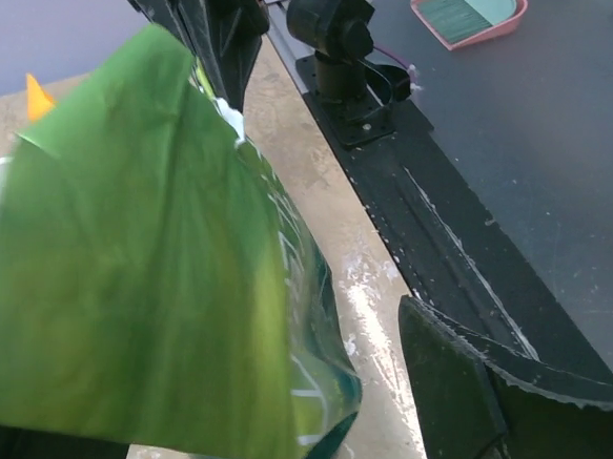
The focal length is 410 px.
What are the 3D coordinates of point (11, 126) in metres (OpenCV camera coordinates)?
(-0.433, -0.151, 0.594)

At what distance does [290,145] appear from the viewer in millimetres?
517

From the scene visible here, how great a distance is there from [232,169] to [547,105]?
0.494 meters

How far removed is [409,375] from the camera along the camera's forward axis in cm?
13.6

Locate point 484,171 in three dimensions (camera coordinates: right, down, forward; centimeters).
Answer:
(19.6, -6.4, 45.3)

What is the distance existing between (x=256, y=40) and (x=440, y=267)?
0.257m

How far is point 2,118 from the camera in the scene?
0.609 m

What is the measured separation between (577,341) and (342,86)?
14.69 inches

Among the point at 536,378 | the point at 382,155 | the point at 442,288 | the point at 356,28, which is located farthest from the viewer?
the point at 382,155

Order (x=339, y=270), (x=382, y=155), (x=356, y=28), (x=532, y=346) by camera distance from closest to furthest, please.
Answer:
1. (x=532, y=346)
2. (x=339, y=270)
3. (x=356, y=28)
4. (x=382, y=155)

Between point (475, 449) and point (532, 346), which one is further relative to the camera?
point (532, 346)

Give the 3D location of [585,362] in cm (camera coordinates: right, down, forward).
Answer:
(22.4, 10.8, 32.5)

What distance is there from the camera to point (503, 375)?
8.1 cm

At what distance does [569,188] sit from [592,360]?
18.6 cm

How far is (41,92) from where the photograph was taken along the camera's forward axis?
0.531 metres

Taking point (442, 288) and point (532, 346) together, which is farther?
point (442, 288)

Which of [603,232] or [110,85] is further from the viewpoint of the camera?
[603,232]

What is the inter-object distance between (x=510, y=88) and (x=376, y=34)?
22.3cm

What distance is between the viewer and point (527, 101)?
0.511 meters

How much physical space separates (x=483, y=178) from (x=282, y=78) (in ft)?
1.057

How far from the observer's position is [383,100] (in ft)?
1.745

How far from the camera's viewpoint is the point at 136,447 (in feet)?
1.058

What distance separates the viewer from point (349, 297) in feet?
1.269
